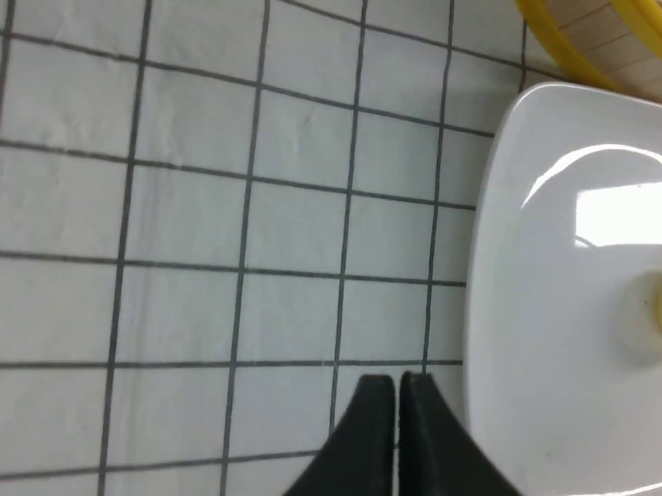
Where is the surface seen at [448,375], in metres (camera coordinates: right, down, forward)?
(0.059, 0.064, 0.311)

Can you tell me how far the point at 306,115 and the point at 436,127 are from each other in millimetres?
69

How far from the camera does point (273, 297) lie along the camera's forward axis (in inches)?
10.93

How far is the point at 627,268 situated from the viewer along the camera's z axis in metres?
0.350

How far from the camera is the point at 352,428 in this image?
9.2cm

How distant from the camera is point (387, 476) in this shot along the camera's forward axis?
0.263 feet

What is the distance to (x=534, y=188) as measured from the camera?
0.325m

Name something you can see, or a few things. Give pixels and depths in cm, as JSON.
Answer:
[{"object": "plate", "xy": [549, 412], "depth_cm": 32.8}]

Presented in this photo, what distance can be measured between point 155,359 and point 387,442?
0.189 metres

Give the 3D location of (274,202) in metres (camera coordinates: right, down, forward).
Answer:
(-0.025, -0.020, 0.279)

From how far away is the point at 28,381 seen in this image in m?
0.242

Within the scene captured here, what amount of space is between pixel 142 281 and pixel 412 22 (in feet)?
0.581

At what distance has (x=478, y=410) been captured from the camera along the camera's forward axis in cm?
30.7

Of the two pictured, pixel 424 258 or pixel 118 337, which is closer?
pixel 118 337

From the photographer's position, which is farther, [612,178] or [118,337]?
[612,178]

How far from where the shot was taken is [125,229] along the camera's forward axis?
10.08 inches

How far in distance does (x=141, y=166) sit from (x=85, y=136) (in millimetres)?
23

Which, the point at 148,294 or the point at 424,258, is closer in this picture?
the point at 148,294
